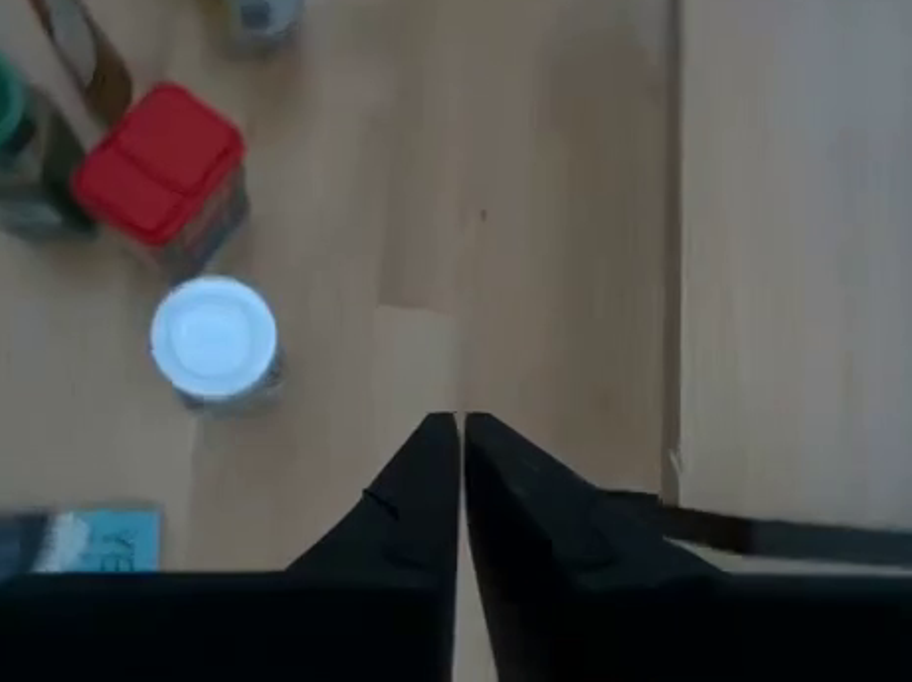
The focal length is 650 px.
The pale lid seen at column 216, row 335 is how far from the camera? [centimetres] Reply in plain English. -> The pale lid seen at column 216, row 335 has a depth from the camera of 23.3 cm.
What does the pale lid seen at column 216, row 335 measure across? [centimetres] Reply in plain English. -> The true width of the pale lid seen at column 216, row 335 is 4.4 cm.
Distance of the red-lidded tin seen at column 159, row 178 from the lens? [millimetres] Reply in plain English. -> In camera coordinates, the red-lidded tin seen at column 159, row 178 has a depth of 265 mm.
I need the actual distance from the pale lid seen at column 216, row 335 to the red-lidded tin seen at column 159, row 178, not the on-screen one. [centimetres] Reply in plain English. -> Going straight from the pale lid seen at column 216, row 335 to the red-lidded tin seen at column 159, row 178 covers 7.9 cm.
